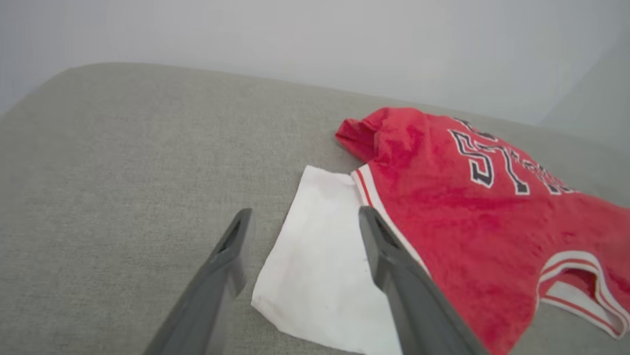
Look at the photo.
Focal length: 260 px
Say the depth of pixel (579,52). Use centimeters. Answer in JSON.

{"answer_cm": 57.1}

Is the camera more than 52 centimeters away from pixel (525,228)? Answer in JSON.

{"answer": false}

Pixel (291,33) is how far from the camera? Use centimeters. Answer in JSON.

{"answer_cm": 46.4}

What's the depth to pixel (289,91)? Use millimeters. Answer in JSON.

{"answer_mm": 365}

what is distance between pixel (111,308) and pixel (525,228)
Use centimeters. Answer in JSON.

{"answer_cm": 30.5}

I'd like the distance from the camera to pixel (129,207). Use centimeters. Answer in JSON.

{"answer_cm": 19.8}

